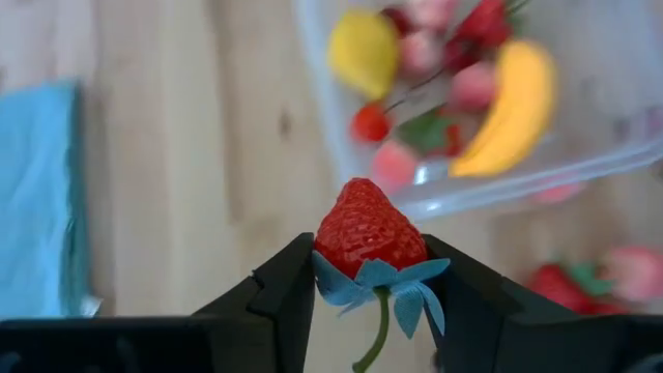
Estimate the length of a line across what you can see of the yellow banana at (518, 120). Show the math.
Actual span ≈ 3.6 cm
Opposite edges: (490, 108), (544, 132)
Span in pixels = √((544 - 490)² + (132 - 108)²) = 59 px
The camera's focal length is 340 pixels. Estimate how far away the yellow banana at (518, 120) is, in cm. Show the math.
Depth = focal length × actual span / span in pixels = 340 × 3.6 / 59 = 20.7 cm
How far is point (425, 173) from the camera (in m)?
0.230
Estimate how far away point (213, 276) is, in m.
0.253
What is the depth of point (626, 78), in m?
0.235
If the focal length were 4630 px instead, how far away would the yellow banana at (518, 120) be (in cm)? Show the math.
Depth = focal length × actual span / span in pixels = 4630 × 3.6 / 59 = 282.5 cm
